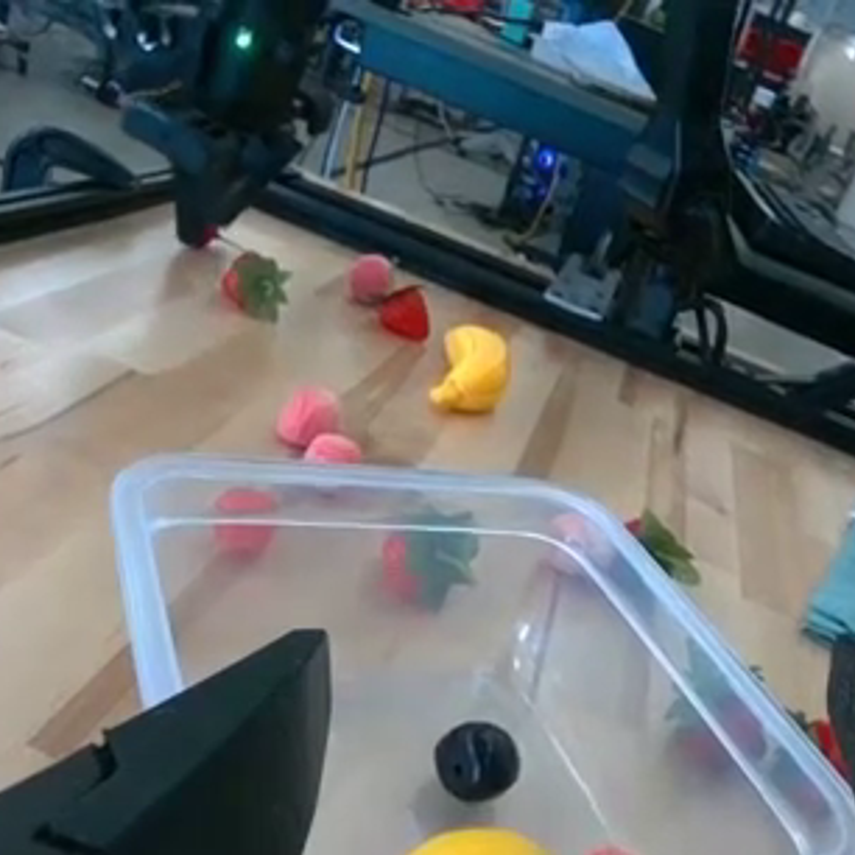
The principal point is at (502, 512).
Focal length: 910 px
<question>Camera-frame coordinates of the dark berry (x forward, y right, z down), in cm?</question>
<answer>(28.8, -0.7, 7.7)</answer>
